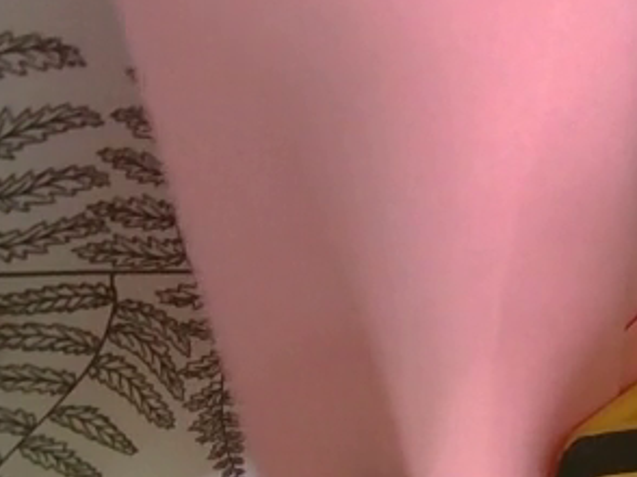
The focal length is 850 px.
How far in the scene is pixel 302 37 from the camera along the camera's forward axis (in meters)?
0.08

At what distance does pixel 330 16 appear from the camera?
0.08m

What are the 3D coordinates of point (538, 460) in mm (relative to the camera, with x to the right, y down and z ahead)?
(34, 34, 128)

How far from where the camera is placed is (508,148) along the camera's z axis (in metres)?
0.10

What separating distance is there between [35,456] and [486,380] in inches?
2.24

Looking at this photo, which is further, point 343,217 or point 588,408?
point 588,408

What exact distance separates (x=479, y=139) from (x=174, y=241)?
0.04m

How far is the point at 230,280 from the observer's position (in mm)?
84

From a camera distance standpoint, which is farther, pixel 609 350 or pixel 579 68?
pixel 609 350

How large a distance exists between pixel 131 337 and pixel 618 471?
0.08m

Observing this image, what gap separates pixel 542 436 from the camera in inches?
5.00

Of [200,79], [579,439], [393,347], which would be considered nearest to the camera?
[200,79]

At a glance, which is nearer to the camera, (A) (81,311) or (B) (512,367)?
(A) (81,311)

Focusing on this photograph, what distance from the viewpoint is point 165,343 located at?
0.316 feet

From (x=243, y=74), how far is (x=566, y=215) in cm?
5.6

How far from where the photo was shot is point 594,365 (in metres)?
0.13

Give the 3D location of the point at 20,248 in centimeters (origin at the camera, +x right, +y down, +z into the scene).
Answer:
(-2.9, 0.1, 8.5)

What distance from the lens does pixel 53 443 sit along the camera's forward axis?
94mm

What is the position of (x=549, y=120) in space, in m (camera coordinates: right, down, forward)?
(0.030, -0.015, 0.108)

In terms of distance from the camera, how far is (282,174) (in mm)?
85

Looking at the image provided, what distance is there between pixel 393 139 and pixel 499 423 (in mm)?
48

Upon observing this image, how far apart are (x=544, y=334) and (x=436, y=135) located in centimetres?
3.9

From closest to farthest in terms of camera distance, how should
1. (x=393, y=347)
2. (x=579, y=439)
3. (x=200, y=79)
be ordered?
(x=200, y=79) → (x=393, y=347) → (x=579, y=439)
